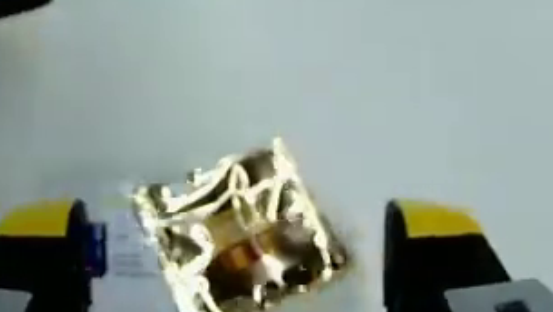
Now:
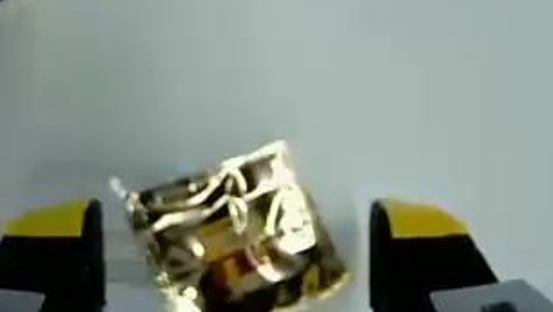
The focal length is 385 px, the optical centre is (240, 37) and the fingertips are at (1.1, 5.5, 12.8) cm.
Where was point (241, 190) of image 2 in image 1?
[244, 184]
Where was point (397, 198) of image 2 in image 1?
[410, 198]
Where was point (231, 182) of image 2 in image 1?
[234, 176]
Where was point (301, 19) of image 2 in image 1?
[290, 34]
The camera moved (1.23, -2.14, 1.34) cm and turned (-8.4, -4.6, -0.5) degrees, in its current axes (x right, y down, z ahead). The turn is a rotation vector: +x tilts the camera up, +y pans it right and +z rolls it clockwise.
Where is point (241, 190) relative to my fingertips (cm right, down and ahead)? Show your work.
Match in image 1: (244, 184)
Lens distortion: small
With the camera's turn undone = (244, 184) rotated by (8.4, 4.6, 0.5) degrees = (273, 123)
Parallax in y = 123 - 190 = -67 px
Pixels from centre = 123 - 37 = 86 px
Depth = (focal length * move down - pixels from centre * move ahead) / parallax = (385 * (-2.14) - 86 * 1.34) / (-67) = (-823.9 - 115.24) / (-67) = -939.14 / (-67) = 14.0 cm
Right of the camera ~ 0.0 cm
Down from the camera ~ 5.9 cm
Offset = (right, down, depth) - fingertips = (0.0, 5.9, 14.0) - (1.1, 5.5, 12.8) = (-1.1, 0.4, 1.2) cm
Would the fingertips close on that exact spot? maybe
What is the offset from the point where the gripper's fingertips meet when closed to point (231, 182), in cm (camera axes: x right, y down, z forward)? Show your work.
Match in image 1: (234, 176)
Lens distortion: small
With the camera's turn undone = (234, 176) rotated by (8.4, 4.6, 0.5) degrees = (264, 115)
Parallax in y = 115 - 182 = -67 px
Pixels from centre = 115 - 37 = 78 px
Depth = (focal length * move down - pixels from centre * move ahead) / parallax = (385 * (-2.14) - 78 * 1.34) / (-67) = (-823.9 - 104.52) / (-67) = -928.42 / (-67) = 13.9 cm
Right of the camera ~ -0.4 cm
Down from the camera ~ 5.5 cm
Offset = (right, down, depth) - fingertips = (-0.4, 5.5, 13.9) - (1.1, 5.5, 12.8) = (-1.5, 0.0, 1.1) cm
Would the fingertips close on that exact spot? maybe
